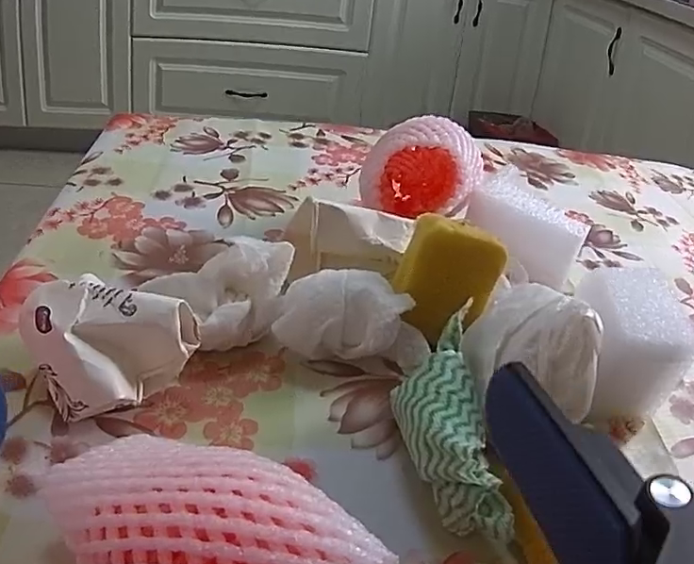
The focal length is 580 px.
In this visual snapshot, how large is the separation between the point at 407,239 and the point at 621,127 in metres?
1.272

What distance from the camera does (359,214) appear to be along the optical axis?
32.5cm

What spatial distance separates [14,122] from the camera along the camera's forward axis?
1.687 metres

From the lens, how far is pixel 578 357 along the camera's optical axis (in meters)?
0.242

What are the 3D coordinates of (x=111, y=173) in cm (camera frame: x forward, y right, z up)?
(44.1, -19.1, 8.7)

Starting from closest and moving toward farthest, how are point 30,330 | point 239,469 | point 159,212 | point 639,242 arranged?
1. point 239,469
2. point 30,330
3. point 159,212
4. point 639,242

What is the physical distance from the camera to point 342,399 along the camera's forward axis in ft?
0.946

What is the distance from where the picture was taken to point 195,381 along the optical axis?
28.2 centimetres

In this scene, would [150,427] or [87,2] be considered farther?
[87,2]

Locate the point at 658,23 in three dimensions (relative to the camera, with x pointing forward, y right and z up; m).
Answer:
(1.144, 0.772, 0.572)

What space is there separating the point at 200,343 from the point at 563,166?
1.544 ft

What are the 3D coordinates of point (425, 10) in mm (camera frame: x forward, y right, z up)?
(1634, 265, 813)

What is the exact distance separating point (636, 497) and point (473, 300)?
23.4 centimetres

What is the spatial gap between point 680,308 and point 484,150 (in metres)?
0.346

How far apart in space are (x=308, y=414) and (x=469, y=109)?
1.729m

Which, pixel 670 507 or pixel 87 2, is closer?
pixel 670 507

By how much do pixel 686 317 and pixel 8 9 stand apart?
192.3 centimetres

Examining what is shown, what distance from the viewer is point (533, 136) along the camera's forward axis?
1664mm

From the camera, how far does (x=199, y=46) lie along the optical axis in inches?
64.02

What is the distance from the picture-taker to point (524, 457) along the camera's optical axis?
0.339 feet

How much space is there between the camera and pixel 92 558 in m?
0.152

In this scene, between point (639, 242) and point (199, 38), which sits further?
point (199, 38)

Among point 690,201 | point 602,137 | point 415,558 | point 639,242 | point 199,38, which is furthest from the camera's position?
point 199,38
